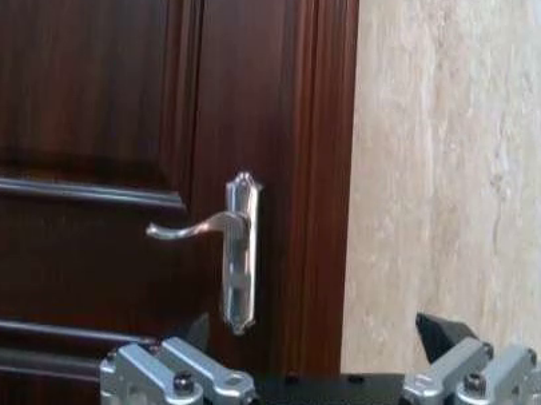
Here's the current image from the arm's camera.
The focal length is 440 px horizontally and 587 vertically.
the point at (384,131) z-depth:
17.2 inches
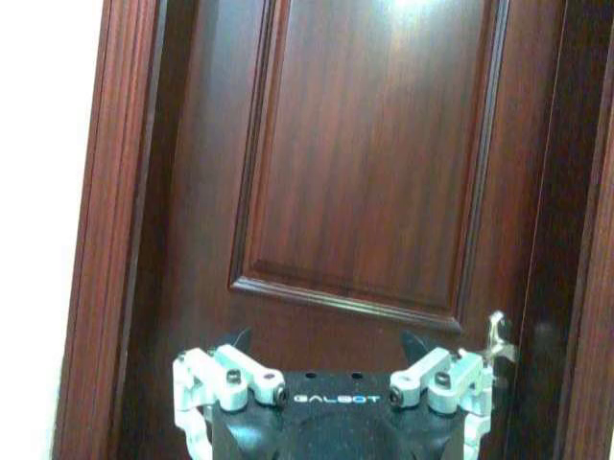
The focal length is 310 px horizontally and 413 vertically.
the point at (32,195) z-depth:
16.9 inches
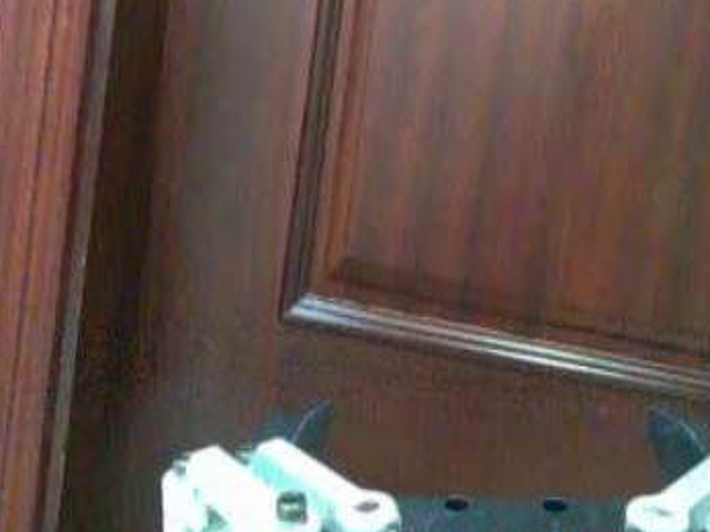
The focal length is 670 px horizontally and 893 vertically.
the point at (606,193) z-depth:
21.4 inches
